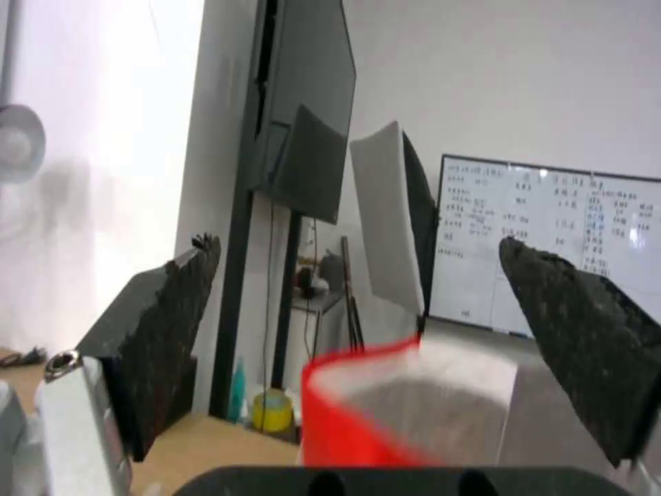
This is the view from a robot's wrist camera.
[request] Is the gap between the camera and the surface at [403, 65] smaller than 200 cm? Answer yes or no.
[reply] No.
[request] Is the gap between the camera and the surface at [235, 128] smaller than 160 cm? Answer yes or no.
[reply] Yes.
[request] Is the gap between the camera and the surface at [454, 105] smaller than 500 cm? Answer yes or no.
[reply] Yes.
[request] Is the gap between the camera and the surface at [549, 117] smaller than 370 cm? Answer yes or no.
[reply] Yes.
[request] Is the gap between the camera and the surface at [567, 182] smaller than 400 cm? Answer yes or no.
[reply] Yes.
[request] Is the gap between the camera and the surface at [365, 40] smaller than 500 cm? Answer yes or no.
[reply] Yes.
